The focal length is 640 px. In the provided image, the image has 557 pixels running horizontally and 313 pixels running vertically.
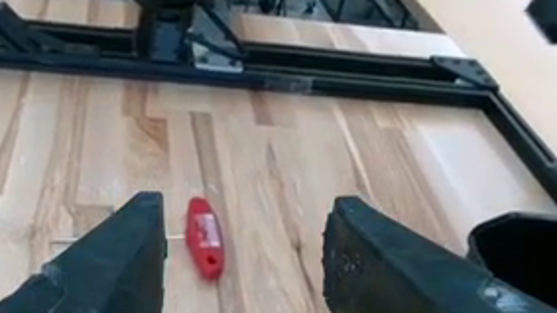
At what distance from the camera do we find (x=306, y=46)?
0.789 m

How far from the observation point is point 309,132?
638mm

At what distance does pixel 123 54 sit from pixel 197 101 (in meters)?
0.099

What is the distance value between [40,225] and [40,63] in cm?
21.9

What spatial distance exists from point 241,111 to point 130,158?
142 mm

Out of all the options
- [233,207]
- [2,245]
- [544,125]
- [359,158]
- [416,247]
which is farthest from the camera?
[544,125]

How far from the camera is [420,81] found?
0.742 metres

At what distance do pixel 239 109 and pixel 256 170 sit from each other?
9.5 centimetres

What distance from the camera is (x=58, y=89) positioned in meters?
0.596

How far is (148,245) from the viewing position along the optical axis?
0.280ft

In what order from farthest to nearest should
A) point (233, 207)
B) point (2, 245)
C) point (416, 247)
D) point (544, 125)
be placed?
point (544, 125) → point (233, 207) → point (2, 245) → point (416, 247)

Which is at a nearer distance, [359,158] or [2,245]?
[2,245]

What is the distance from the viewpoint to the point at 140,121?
0.587 metres

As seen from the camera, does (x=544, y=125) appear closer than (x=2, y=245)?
No

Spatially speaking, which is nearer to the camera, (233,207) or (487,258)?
(487,258)

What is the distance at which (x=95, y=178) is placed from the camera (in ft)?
1.676

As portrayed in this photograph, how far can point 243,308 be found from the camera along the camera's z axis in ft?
1.460

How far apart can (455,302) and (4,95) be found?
572mm

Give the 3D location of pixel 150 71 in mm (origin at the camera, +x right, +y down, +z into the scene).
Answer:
(-133, -88, 642)

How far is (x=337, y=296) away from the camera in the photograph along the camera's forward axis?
0.099m

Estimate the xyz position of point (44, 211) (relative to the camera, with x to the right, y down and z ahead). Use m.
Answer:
(-0.179, 0.042, 0.467)

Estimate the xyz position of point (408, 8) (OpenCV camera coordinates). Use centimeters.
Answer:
(20.8, -24.4, 107.3)

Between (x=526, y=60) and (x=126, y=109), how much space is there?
0.585 metres
